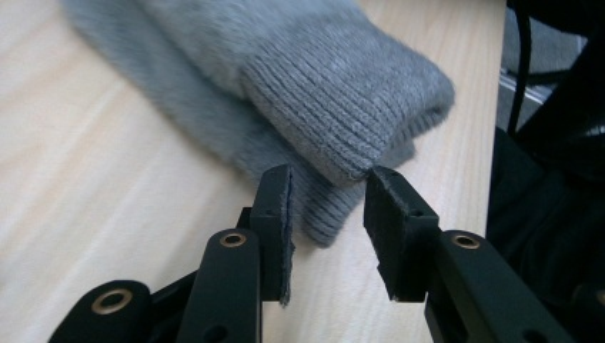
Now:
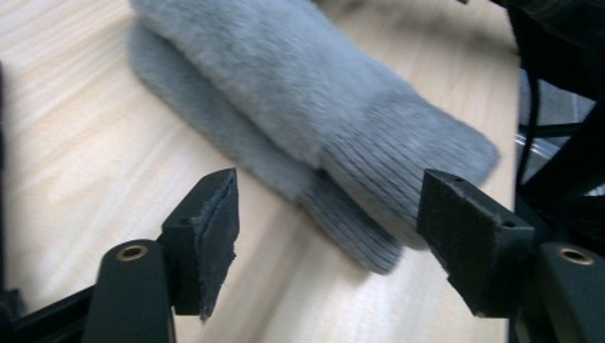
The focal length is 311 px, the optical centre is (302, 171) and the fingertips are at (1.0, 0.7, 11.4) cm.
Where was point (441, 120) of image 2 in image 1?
[381, 43]
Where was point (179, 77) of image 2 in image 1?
[114, 25]
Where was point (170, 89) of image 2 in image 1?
[105, 38]
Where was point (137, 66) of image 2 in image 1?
[69, 13]
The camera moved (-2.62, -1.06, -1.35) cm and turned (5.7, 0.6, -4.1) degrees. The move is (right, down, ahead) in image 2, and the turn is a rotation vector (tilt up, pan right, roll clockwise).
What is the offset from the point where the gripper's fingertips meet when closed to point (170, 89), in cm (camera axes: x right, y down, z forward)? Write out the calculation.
Match in image 1: (105, 38)
Lens distortion: small
Corrected for the turn = (105, 38) rotated by (-5.7, -0.6, 4.1) degrees = (117, 59)
Parallax in x = 117 - 170 = -53 px
Pixels from centre = 117 - 302 = -185 px
Depth = (focal length * move right - pixels from centre * move ahead) / parallax = (311 * (-2.62) - (-185) * (-1.35)) / (-53) = (-814.82 - 249.75) / (-53) = -1064.57 / (-53) = 20.1 cm
Right of the camera = (x - centre x) * depth / focal length = (170 - 302) * 20.1 / 311 = -8.5 cm
Down from the camera = (y - centre y) * depth / focal length = (89 - 171) * 20.1 / 311 = -5.3 cm
From the fingertips = (right, down, depth) - fingertips = (-8.5, -5.3, 20.1) - (1.0, 0.7, 11.4) = (-9.5, -6.0, 8.7) cm
Would closing now pinch that exact spot? no
